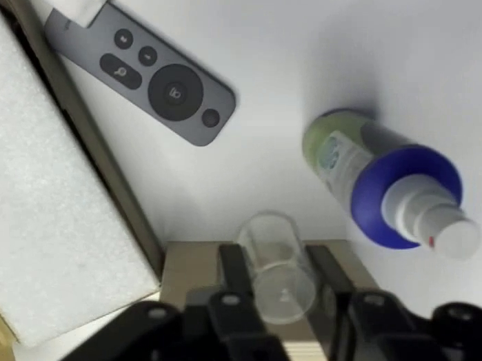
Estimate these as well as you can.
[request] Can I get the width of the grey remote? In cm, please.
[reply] ~4.5 cm
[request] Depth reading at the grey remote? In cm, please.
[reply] ~34.6 cm
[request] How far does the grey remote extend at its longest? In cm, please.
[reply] ~11.5 cm
